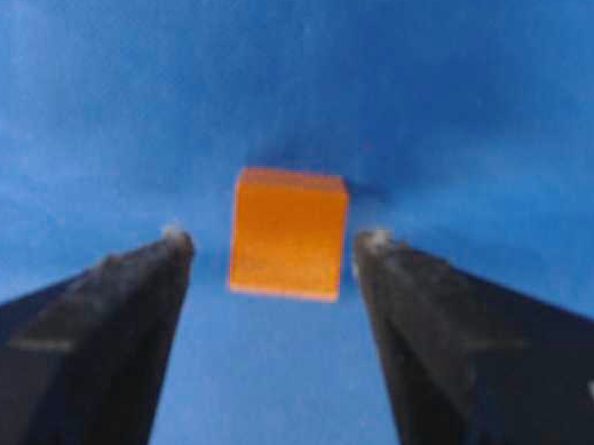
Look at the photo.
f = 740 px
Q1. Please tell me the depth of the point at column 528, row 134 as seen from the camera. A rough figure will do. Tell me briefly.
A1. The range from the camera to the point at column 528, row 134 is 190mm.

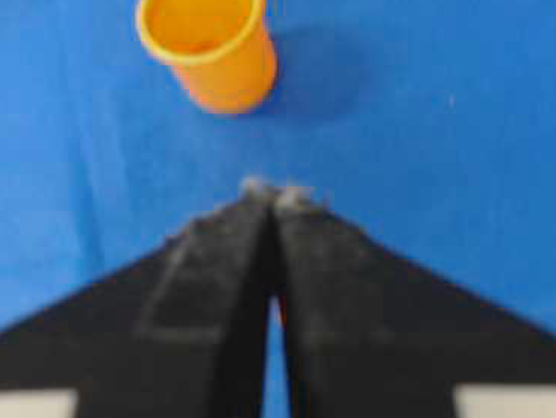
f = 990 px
Q2. Please tell me the depth of the point at column 361, row 37 as seen from the camera. A rough figure will do. Tell me briefly.
A2. The range from the camera to the point at column 361, row 37 is 498mm.

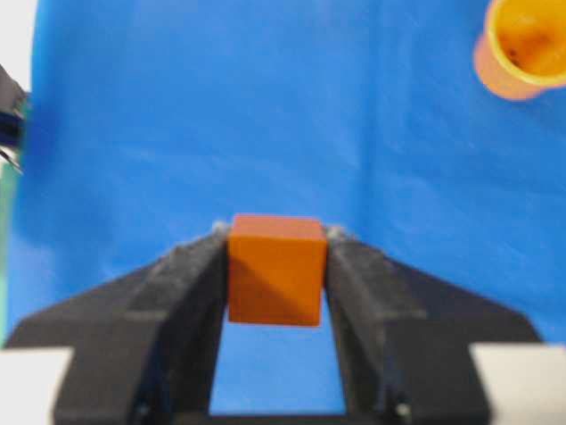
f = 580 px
Q3. Please tell me the depth of the point at column 196, row 176 as seen from the camera. A rough figure will do. Tell me briefly.
A3. The range from the camera to the point at column 196, row 176 is 383mm.

